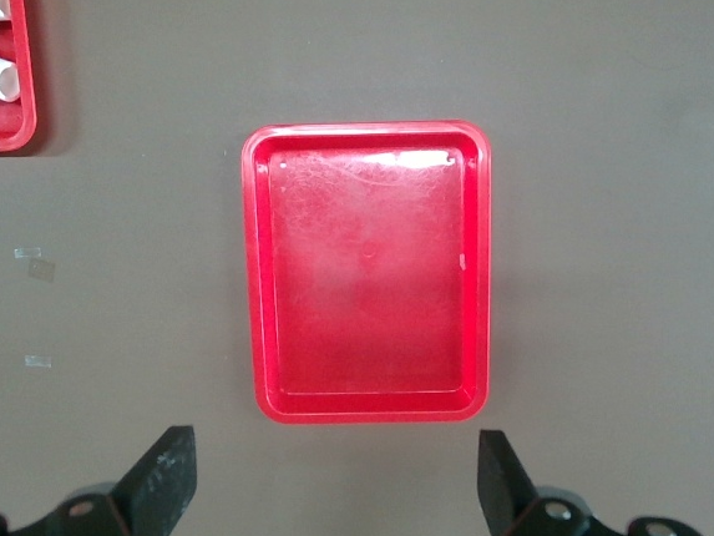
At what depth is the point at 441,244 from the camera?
0.55 meters

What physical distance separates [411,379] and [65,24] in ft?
1.83

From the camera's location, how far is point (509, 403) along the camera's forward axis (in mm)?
572

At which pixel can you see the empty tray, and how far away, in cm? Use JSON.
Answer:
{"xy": [365, 301], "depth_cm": 56.3}

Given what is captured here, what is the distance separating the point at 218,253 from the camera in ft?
1.85

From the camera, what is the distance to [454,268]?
0.55 meters

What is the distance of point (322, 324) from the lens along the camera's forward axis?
1.870ft

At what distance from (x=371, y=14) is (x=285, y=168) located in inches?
7.51

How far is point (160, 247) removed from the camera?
56.8cm

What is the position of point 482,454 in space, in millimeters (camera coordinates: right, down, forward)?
(37, 55, 141)

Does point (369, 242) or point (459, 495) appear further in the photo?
point (459, 495)

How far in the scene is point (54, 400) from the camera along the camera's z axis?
23.74 inches

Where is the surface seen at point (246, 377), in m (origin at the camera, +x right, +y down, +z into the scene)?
(-0.133, 0.131, 0.585)

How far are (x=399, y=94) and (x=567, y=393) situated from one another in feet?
1.31

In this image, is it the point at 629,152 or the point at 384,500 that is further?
the point at 384,500

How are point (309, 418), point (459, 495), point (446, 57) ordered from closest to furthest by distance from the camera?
point (446, 57)
point (309, 418)
point (459, 495)

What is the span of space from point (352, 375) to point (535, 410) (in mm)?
224

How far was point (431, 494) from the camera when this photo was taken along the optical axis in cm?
59.5
